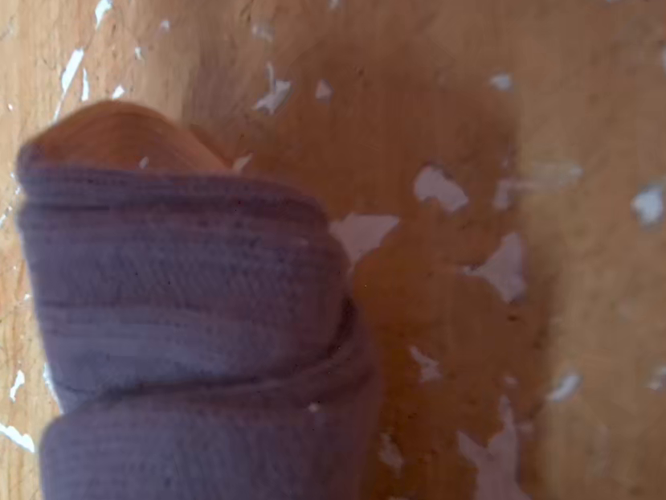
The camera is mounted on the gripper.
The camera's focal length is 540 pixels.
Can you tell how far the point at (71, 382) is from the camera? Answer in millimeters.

Around 66 mm.

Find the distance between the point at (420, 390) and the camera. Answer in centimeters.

The camera is 10.0 cm from the point at (420, 390).

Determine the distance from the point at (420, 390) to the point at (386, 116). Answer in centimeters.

approx 4.5 cm

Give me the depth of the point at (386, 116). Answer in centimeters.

Maybe 10.3 cm.

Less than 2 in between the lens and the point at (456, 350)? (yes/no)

no

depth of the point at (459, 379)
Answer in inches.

I'd say 3.9 in.

